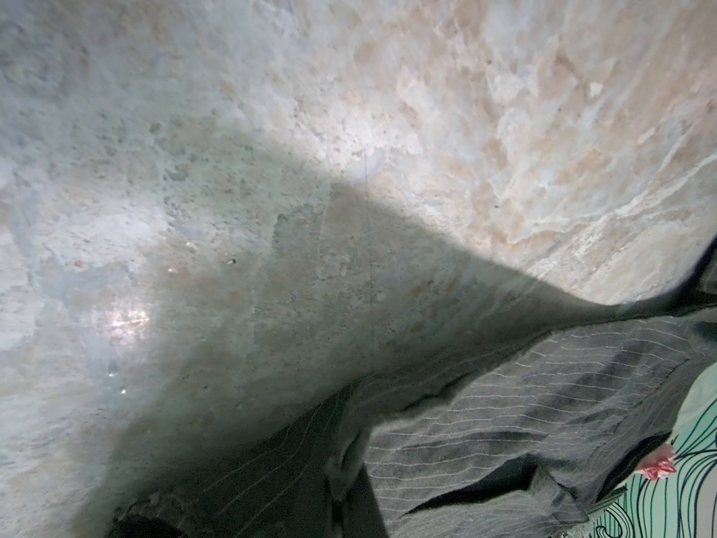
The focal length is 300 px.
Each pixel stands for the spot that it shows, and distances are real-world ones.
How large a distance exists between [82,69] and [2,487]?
0.152 meters

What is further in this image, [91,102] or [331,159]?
[331,159]

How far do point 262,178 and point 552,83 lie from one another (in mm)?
119

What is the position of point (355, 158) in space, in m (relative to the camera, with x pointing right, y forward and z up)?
(-0.002, 0.107, 0.036)

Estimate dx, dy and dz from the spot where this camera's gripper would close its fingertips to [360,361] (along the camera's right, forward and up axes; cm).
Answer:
(0.9, 6.5, 0.8)

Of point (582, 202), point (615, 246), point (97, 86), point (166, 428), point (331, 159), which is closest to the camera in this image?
point (97, 86)

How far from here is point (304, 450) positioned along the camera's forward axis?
144 mm

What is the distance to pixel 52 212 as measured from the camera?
77 millimetres

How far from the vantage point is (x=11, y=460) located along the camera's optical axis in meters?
0.102

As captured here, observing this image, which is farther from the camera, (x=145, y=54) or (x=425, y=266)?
(x=425, y=266)

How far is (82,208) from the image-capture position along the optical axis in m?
0.079

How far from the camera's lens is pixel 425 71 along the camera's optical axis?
0.342 ft

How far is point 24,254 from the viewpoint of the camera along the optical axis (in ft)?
0.255

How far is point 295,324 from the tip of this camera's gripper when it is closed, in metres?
0.051

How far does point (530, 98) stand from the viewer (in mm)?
127

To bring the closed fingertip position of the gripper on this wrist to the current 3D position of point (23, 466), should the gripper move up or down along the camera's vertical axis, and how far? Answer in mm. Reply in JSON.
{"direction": "down", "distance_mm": 19}

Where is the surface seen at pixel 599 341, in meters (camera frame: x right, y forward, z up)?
(0.179, 0.242, -0.051)

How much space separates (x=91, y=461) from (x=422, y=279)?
164 millimetres

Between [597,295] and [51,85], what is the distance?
29.7 cm

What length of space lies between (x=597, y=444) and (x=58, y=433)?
1.672 feet

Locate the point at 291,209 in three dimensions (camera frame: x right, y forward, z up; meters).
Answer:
(-0.024, 0.105, 0.020)

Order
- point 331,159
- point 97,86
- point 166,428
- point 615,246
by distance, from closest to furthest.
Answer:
point 97,86, point 331,159, point 166,428, point 615,246

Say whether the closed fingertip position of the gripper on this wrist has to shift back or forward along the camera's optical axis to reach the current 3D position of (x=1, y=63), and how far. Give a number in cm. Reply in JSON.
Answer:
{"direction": "back", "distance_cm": 3.1}

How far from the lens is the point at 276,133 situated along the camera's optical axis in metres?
0.093

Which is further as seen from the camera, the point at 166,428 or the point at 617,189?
the point at 617,189

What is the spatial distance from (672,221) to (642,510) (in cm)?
81.2

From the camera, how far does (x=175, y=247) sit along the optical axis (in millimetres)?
95
